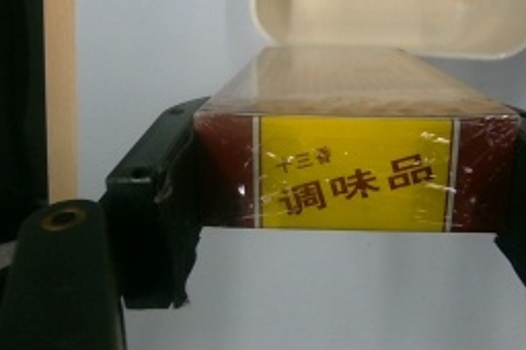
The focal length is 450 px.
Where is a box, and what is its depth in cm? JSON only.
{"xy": [352, 143], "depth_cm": 7.2}
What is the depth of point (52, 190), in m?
0.333
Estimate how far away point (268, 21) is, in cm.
26.2
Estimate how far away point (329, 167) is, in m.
0.073
